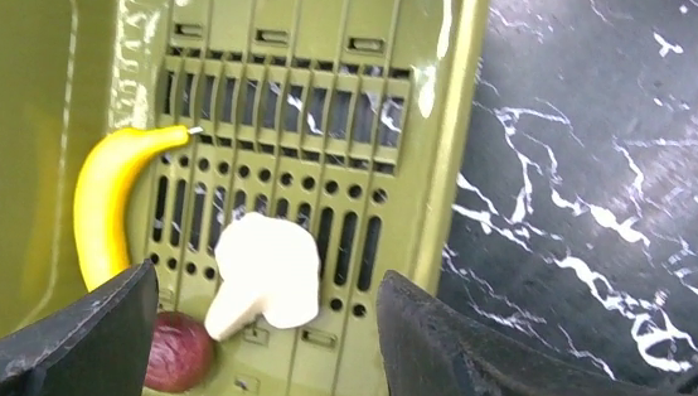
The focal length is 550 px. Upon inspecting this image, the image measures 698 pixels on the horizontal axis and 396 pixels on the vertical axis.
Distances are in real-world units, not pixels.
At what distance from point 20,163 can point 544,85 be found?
0.326m

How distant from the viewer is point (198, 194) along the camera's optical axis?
1.242 feet

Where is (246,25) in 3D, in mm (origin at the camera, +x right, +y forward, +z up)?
(-69, 359, 114)

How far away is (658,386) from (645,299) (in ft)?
0.173

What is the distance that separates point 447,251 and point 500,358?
279 mm

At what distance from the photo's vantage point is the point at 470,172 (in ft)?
1.175

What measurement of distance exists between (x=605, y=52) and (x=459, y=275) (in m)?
0.156

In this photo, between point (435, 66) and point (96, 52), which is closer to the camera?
point (435, 66)

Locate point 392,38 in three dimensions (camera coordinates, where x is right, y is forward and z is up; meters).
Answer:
(0.025, 0.338, 0.096)

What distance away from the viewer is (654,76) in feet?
1.092

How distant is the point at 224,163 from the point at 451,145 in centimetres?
21.6

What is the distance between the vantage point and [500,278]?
359mm

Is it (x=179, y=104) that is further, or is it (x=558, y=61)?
(x=179, y=104)

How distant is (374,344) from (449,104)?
203mm

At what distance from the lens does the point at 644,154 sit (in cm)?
33.7

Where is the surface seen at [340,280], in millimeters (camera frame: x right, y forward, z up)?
(-6, 359, -54)

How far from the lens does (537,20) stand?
344mm

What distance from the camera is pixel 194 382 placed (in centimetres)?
34.6

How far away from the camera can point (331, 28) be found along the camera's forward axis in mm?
347

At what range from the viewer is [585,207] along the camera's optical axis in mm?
345
